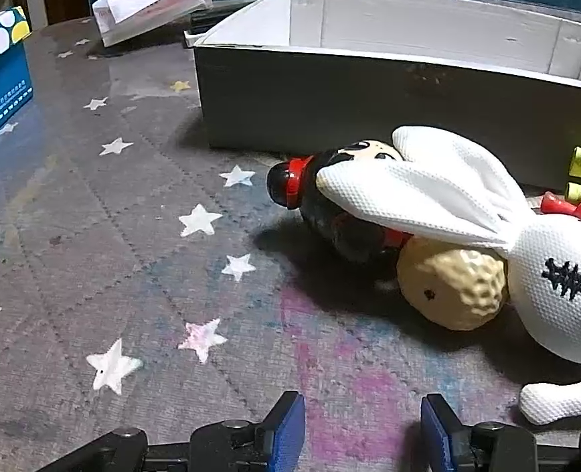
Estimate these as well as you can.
Query: Of the surface at column 345, row 108 and the surface at column 429, row 233, which one is farther from the camera?
Result: the surface at column 345, row 108
Query: Camera distance of the surface at column 450, row 247?
Result: 18.1 centimeters
Query: Say how much deeper the surface at column 189, row 389 sits than the surface at column 550, row 310.
Result: 2.6 centimeters
Query: Looking at this photo, what's the depth of the surface at column 579, row 225?
Result: 16.4 centimeters
